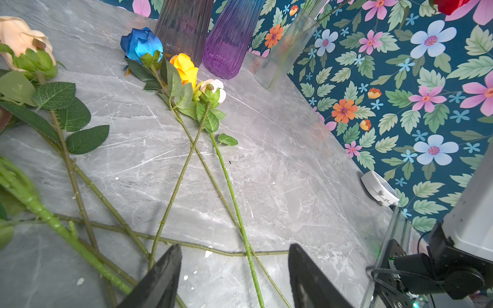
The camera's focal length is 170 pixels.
(1) Would you say the gripper sits to the left of the white rose at (216, 82)? (yes/no)
Solution: no
(2) Along the horizontal axis, is the end effector left of the blue rose at (141, 43)? (yes/no)
Solution: no
(3) If the gripper travels 10 centimetres the way it's pointing, do its fingertips stop short of the point level with the blue rose at (141, 43)? (yes/no)
Solution: yes
(4) Would the gripper's fingertips be short of the white rose at (216, 82) after a 20 centimetres push forward? (yes/no)
Solution: yes
